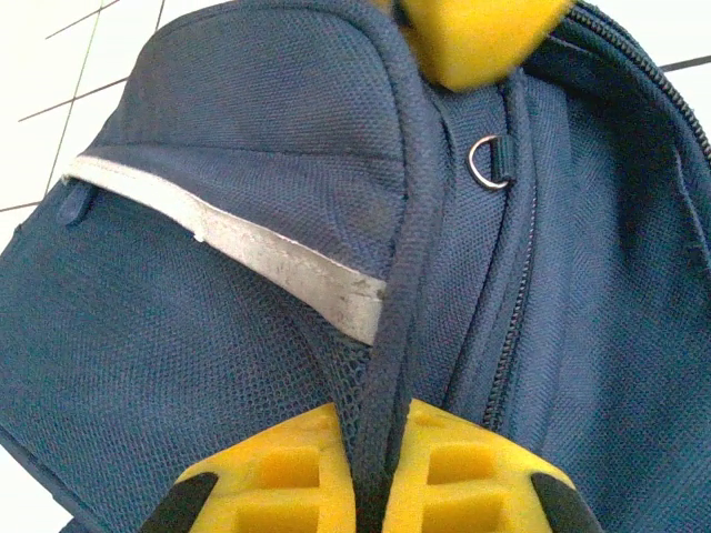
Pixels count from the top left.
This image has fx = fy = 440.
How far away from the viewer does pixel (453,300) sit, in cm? 11.0
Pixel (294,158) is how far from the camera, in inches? 4.0
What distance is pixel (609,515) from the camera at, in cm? 11.9
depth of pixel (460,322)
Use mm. 111
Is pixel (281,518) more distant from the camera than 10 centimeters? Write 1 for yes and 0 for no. 0
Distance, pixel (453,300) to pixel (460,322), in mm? 6
